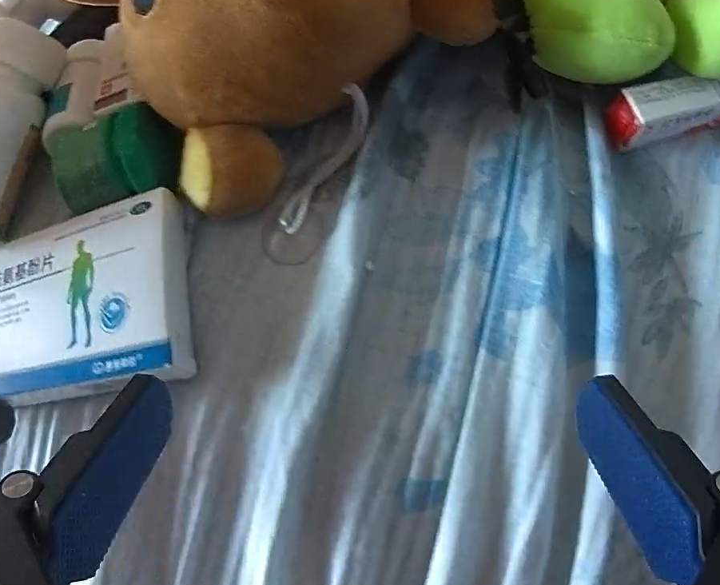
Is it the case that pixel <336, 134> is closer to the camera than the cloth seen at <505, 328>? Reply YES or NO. NO.
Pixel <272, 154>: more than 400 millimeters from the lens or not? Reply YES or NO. NO.
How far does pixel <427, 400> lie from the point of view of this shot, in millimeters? 152 millimeters.
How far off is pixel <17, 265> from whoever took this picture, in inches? 6.6 inches.
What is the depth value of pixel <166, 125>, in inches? 7.0 inches.
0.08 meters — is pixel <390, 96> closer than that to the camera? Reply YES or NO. NO.
